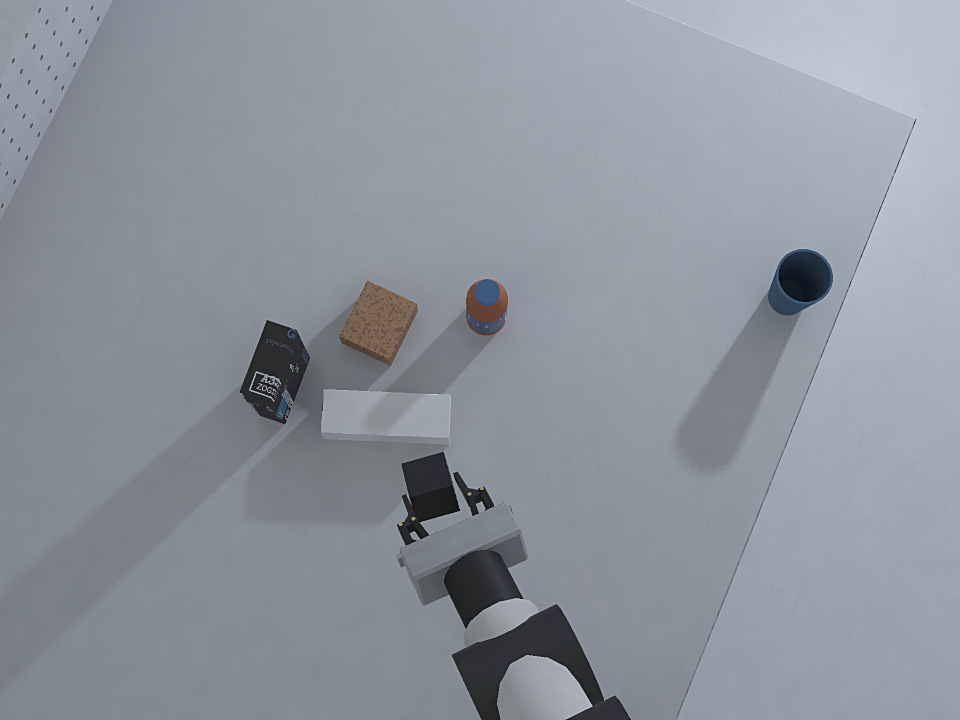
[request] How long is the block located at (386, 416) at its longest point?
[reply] 0.15 meters
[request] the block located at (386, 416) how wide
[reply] 0.06 meters
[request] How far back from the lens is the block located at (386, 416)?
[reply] 1.94 meters
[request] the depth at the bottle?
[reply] 1.90 meters
